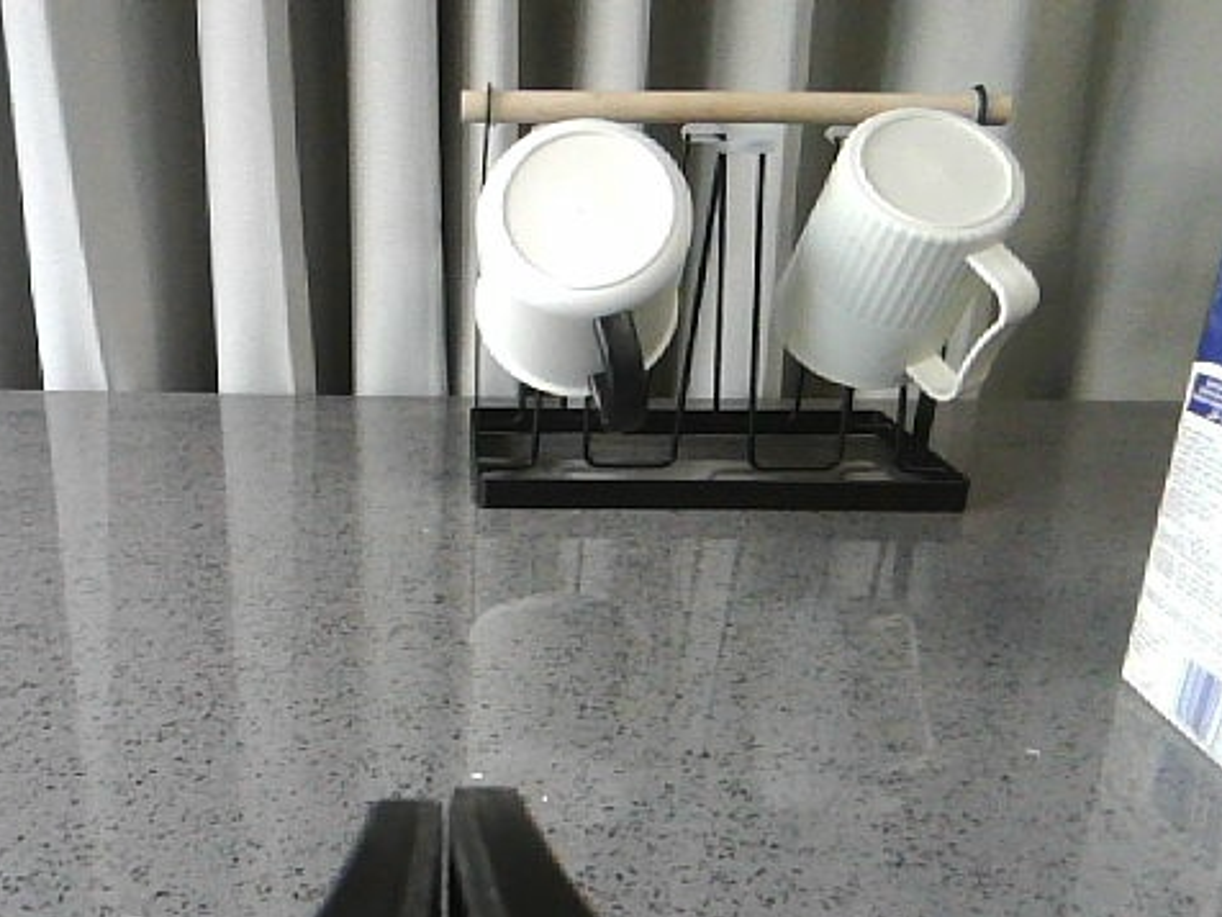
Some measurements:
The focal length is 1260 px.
[request] Before I do anything, I need to know how wide the cup at (917,206) is. Round it.
[reply] 10 cm.
[request] Which object has the greater depth, the cup at (917,206) or the black rack?
[reply] The black rack.
